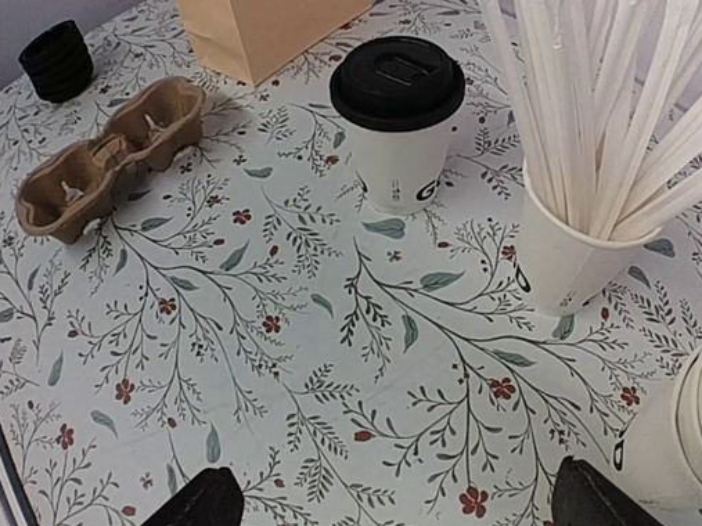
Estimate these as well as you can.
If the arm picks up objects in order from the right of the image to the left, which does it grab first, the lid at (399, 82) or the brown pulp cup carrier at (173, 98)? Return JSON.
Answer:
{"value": "the lid"}
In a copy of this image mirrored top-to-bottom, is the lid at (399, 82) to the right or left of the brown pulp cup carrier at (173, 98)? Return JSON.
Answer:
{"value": "right"}
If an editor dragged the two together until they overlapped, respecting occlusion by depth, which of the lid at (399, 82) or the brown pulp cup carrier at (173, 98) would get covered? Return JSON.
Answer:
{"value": "the brown pulp cup carrier"}
